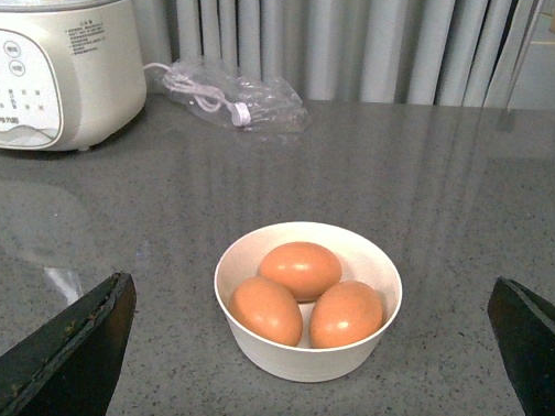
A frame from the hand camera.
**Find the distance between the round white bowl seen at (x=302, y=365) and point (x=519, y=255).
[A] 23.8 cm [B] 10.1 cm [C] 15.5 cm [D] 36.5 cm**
[A]

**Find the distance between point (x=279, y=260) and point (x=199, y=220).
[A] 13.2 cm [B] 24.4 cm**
[A]

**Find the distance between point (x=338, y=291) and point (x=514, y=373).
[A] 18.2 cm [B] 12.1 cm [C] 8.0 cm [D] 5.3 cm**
[A]

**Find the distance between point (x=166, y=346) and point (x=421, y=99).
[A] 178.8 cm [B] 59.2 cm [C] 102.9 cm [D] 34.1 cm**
[B]

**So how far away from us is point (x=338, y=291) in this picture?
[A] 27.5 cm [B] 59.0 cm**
[A]

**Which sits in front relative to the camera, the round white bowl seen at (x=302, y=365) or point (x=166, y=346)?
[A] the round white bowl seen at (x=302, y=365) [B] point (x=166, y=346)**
[A]

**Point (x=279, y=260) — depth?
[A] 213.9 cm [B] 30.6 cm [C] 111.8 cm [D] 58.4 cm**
[B]

